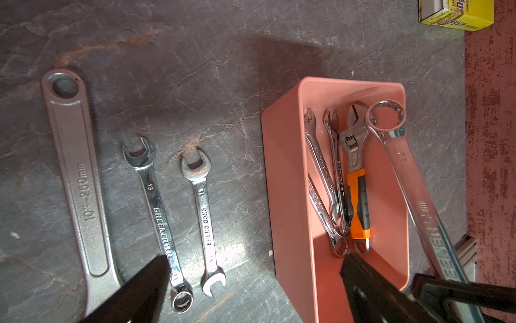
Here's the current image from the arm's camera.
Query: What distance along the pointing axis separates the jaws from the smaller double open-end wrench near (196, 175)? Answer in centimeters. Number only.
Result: 9.7
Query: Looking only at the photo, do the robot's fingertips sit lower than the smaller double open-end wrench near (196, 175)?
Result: yes
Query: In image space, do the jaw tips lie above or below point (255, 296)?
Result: above
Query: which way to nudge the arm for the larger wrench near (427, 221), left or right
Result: right
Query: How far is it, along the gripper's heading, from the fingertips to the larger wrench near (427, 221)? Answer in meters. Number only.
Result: 0.045
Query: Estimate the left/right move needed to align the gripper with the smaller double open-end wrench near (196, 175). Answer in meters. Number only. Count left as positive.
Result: +0.061
